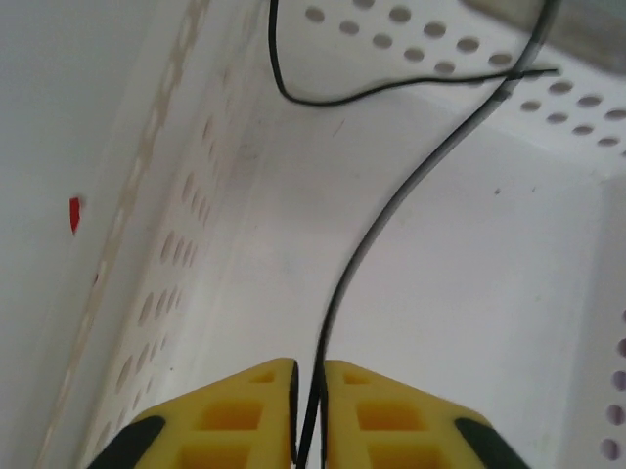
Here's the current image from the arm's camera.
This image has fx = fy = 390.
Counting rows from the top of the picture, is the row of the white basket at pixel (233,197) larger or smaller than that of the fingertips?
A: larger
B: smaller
B
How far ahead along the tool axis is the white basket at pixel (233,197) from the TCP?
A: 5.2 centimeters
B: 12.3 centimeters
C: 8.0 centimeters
C
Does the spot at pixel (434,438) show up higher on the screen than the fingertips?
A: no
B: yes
A
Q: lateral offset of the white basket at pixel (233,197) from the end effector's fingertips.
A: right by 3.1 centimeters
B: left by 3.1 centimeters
B
